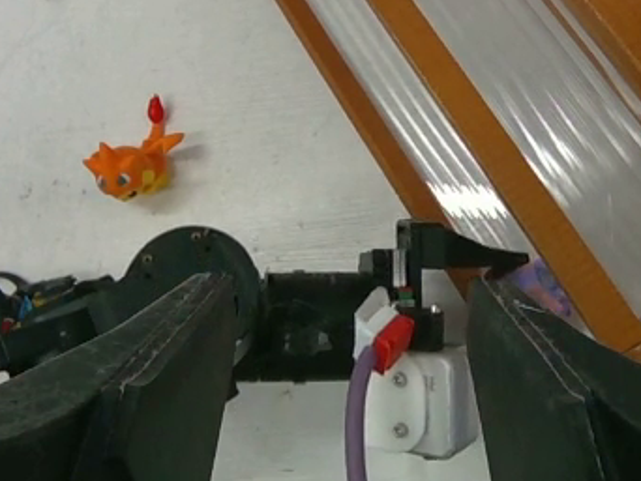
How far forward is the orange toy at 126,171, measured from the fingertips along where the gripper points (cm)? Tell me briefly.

Around 23 cm forward.

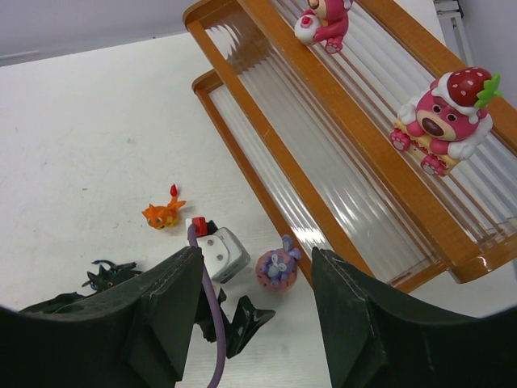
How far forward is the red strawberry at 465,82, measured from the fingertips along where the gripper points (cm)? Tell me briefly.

Around 7 cm forward.

